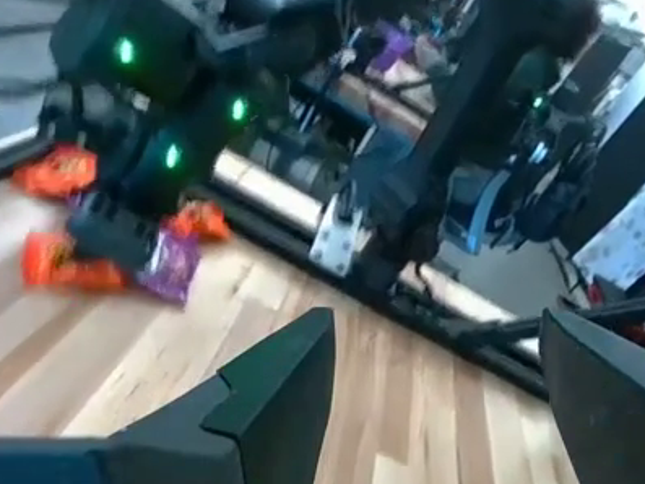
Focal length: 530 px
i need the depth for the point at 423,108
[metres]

1.715 m

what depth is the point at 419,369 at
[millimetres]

589 mm

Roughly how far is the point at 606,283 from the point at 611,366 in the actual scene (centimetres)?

373.7 cm

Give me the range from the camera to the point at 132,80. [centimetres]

34.4 cm

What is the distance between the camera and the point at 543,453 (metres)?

0.570 m

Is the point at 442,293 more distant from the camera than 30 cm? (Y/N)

Y

